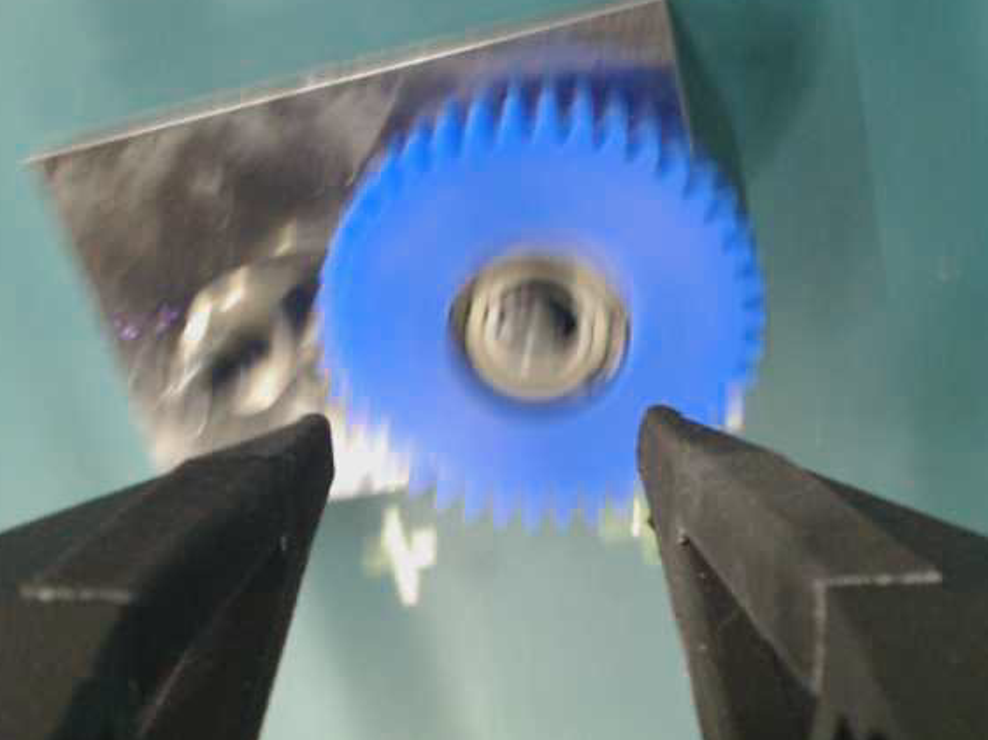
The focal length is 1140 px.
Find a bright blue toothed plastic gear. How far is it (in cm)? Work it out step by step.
Pixel: (515, 169)
Edge pixels: (379, 425), (708, 163)
Size in the image = sqrt((708 - 379)^2 + (425 - 163)^2) = 421 px
True size: about 7.9 cm
Distance = focal length * true size / size in the image = 1140 * 7.9 / 421 = 21.4 cm
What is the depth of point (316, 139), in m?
0.252
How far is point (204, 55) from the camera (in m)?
0.268
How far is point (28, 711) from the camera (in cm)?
7.9
